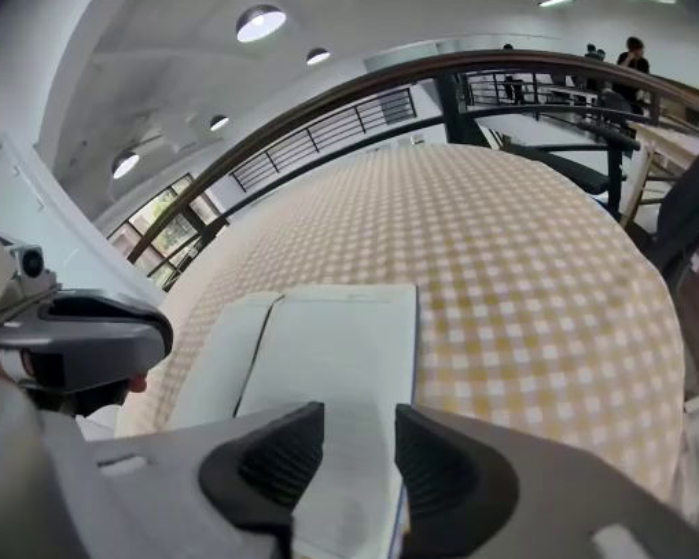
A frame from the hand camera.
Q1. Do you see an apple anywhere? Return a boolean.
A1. false

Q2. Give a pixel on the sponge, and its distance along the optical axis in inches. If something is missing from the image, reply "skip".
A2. skip

